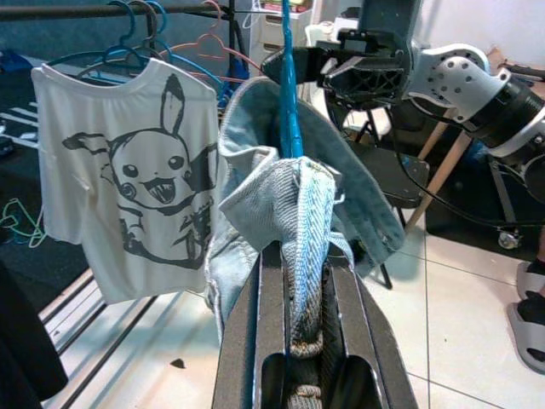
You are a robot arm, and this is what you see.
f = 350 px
Measured from the camera, point (322, 353) is 0.074 m away.
Of point (189, 271) and point (359, 48), the more remote from the camera is point (189, 271).
From the camera, point (391, 71) is more distant than point (306, 367) by 0.176 m.
Straight-line distance, point (322, 353) to point (359, 48): 0.245 m.
distance from point (306, 367) to point (391, 71) is roughly 0.231 m
For point (315, 247) versus point (374, 386), closer to the camera is point (374, 386).
